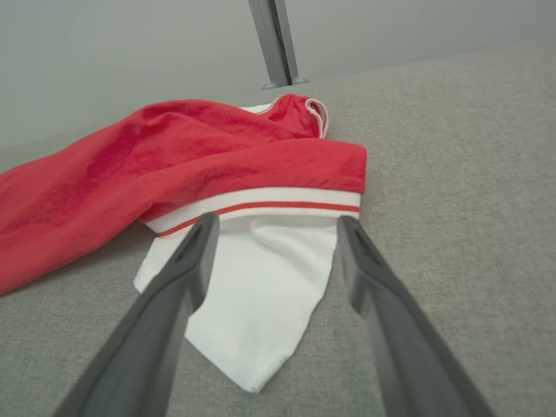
front-most of point (x=144, y=55), point (x=218, y=413) ... point (x=218, y=413)
distance from point (x=219, y=167) to point (x=298, y=129) (mm) ... 96
Distance (point (x=218, y=413), point (x=201, y=180)) (mm) ... 131
